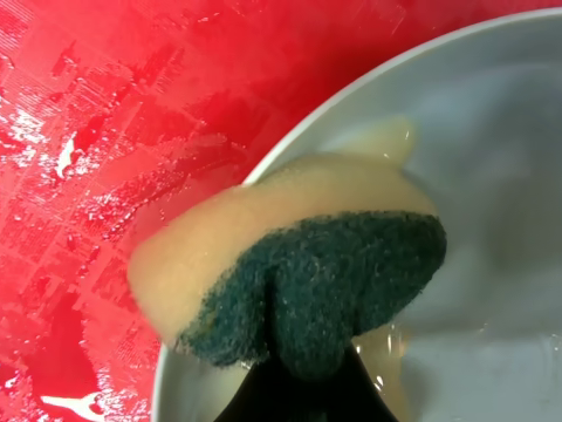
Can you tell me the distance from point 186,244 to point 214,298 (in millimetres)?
13

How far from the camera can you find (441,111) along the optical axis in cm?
8.6

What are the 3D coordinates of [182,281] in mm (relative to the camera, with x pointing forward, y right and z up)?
(76, -19, -14)

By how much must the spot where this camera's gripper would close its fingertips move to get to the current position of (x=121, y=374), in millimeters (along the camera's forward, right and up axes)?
(7, -48, -9)

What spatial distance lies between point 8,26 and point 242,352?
83mm

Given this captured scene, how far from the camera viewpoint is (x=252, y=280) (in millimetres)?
73

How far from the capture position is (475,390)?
0.104 metres

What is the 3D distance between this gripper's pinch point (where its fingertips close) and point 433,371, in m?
0.038

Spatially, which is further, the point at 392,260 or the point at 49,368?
the point at 49,368

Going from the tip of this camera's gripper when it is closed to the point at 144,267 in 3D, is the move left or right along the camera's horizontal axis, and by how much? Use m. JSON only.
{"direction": "left", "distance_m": 0.036}

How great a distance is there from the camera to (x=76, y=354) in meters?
0.100

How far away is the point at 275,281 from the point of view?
73 mm

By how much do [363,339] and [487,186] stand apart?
0.163ft

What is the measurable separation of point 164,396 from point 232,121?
0.222ft

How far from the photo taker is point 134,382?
4.04 inches

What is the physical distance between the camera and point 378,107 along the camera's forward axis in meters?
0.085

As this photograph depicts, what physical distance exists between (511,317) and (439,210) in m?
0.039

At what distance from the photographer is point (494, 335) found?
101 millimetres

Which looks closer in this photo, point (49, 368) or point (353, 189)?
point (353, 189)

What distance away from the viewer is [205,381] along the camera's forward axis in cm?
9.6

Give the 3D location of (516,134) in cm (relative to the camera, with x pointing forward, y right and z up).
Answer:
(8.7, 5.7, 1.9)

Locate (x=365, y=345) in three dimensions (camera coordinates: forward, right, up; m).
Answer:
(0.097, 0.022, -0.035)

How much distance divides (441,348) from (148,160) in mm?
91
